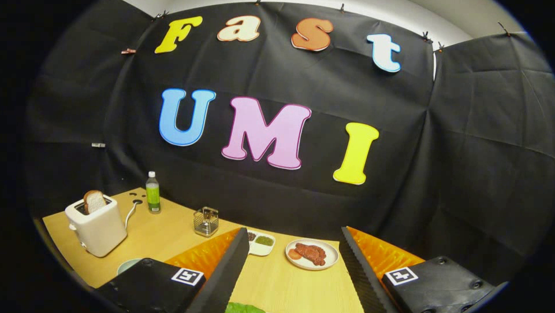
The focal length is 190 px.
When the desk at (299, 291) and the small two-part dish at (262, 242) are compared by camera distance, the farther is the small two-part dish.
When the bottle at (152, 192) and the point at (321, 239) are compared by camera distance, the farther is the point at (321, 239).
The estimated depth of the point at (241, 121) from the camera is 809 millimeters.
